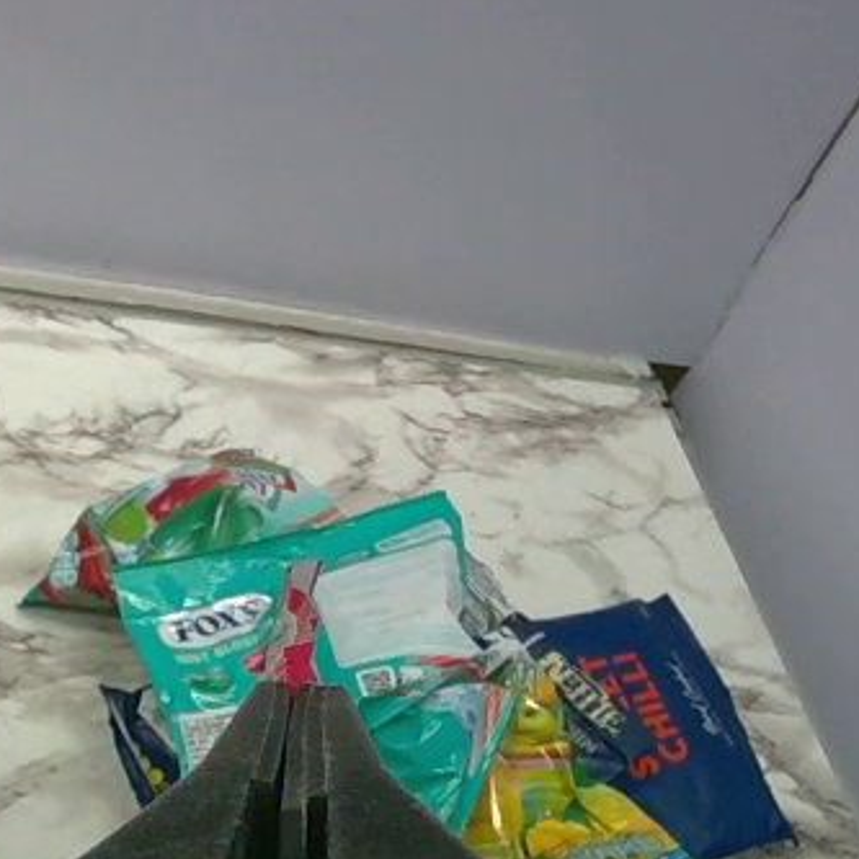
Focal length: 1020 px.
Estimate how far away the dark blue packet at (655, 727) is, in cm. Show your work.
Real span ≈ 12.4 cm
Endpoints: (592, 612), (724, 854)
Span in the image = √((724 - 592)² + (854 - 612)²) = 276 px
Distance from the camera = focal length × real span / span in the image = 1020 × 12.4 / 276 = 45.8 cm
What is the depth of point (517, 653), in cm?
39.6
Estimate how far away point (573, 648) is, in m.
0.47
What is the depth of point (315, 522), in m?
0.43
